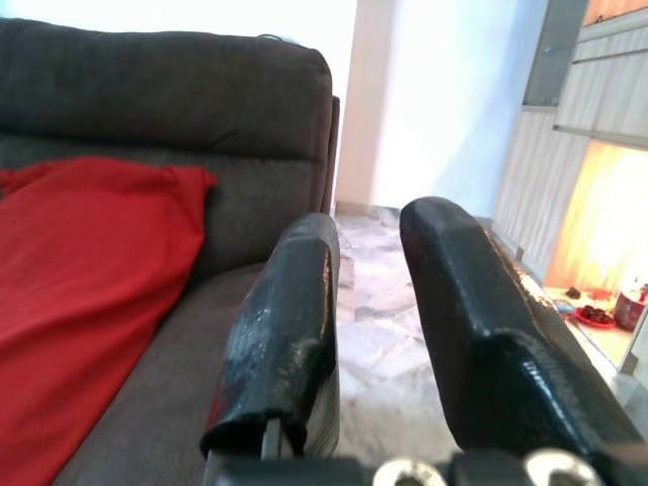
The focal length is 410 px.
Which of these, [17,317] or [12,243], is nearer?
[17,317]

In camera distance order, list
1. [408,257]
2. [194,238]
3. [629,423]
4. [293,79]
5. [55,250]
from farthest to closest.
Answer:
1. [293,79]
2. [194,238]
3. [55,250]
4. [408,257]
5. [629,423]

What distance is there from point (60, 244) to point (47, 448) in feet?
1.047

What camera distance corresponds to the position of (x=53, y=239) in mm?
602

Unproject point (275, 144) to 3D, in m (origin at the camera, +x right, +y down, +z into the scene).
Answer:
(-0.091, -0.180, 0.796)

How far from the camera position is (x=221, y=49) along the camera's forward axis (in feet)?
2.593

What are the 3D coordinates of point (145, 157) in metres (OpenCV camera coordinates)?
(-0.352, -0.155, 0.803)

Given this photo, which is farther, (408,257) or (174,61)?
(174,61)

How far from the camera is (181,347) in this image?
49.6cm

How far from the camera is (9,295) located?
0.510 metres

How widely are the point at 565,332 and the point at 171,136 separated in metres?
0.836

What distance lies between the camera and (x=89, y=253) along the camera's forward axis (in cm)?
58.5

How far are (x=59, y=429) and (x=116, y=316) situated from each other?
153 millimetres

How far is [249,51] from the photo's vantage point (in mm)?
788

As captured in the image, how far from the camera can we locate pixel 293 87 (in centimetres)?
78.5

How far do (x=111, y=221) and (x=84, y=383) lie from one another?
0.977 ft

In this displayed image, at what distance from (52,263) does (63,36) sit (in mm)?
528

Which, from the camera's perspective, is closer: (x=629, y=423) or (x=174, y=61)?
(x=629, y=423)

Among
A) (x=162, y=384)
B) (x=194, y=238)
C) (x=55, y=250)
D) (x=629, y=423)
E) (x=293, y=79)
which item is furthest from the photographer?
(x=293, y=79)

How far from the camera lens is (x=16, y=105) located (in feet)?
2.681

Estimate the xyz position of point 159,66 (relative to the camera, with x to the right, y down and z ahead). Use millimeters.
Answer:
(-320, -332, 792)

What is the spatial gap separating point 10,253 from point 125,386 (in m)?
0.293

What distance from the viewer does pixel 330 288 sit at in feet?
0.218
